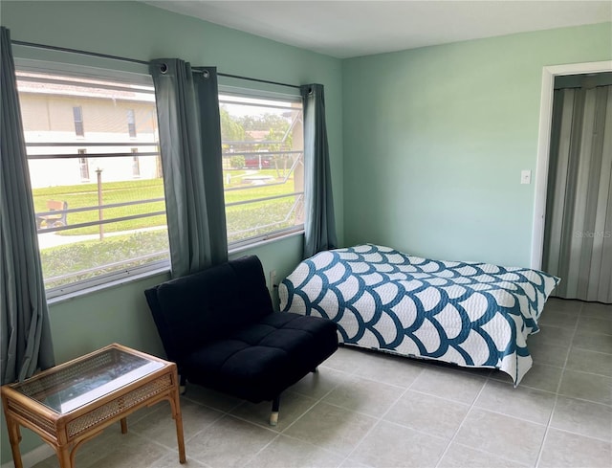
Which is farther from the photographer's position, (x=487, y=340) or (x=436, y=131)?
(x=436, y=131)

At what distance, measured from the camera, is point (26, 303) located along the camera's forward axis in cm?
212

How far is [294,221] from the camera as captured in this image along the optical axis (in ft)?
13.7

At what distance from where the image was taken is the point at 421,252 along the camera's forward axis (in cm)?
437

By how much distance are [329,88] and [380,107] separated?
1.65 ft

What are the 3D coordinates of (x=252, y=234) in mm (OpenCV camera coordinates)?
(-419, 0, 3713)

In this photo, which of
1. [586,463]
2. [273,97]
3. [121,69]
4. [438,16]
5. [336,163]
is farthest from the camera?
[336,163]

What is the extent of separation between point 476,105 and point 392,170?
911 millimetres

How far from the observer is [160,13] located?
9.05 feet

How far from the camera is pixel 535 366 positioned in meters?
3.15

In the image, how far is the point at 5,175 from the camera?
2029 mm

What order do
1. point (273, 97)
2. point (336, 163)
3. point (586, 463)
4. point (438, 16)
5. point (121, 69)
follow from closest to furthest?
point (586, 463) → point (121, 69) → point (438, 16) → point (273, 97) → point (336, 163)

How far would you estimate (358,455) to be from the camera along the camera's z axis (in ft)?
7.52

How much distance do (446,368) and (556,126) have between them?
2.49 m

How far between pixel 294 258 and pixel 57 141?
7.05ft

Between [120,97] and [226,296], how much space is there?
52.3 inches

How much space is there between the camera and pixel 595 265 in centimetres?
422

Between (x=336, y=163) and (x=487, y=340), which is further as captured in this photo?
(x=336, y=163)

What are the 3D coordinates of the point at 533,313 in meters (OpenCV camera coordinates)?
(1.54, 0.54, 3.18)

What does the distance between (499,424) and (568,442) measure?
323 millimetres

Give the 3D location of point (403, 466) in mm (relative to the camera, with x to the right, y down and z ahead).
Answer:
(455, 1089, 2203)

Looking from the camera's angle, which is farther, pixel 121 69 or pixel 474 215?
pixel 474 215

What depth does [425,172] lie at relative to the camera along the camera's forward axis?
13.9 ft
